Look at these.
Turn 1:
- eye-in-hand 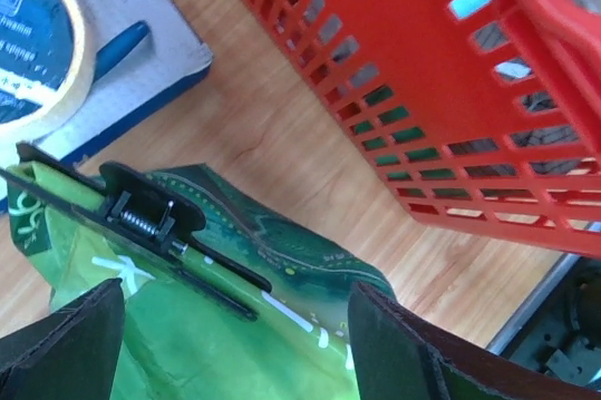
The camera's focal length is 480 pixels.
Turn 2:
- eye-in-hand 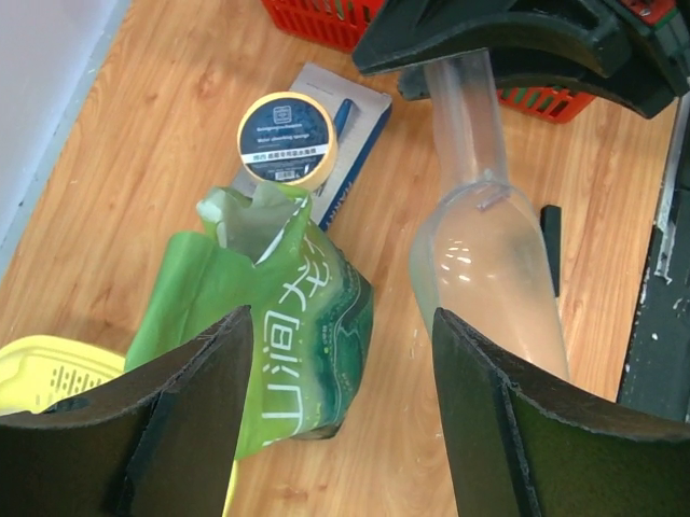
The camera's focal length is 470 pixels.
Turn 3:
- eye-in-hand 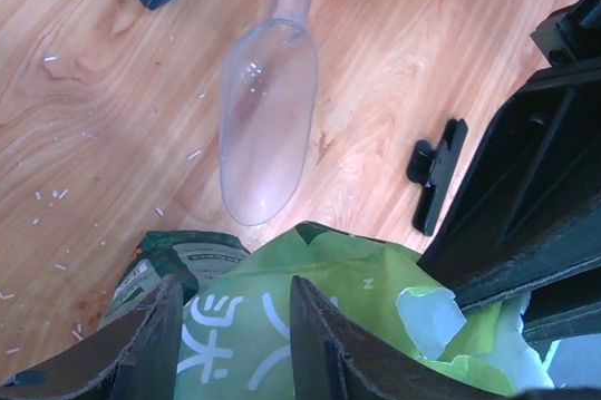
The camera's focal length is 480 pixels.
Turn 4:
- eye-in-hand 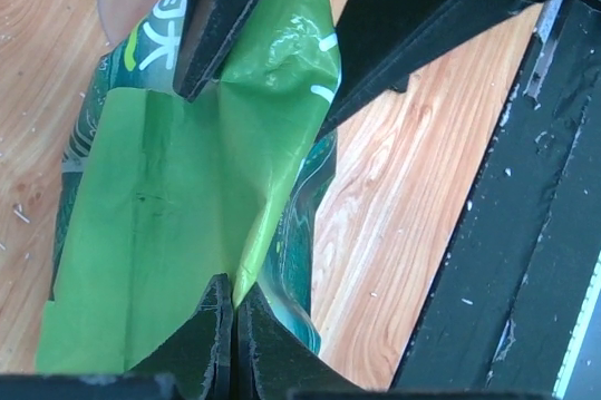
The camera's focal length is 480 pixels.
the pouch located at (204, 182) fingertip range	3.4 cm
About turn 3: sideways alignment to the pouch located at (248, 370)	Right: 0.4 cm
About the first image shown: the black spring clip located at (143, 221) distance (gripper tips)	3.5 cm
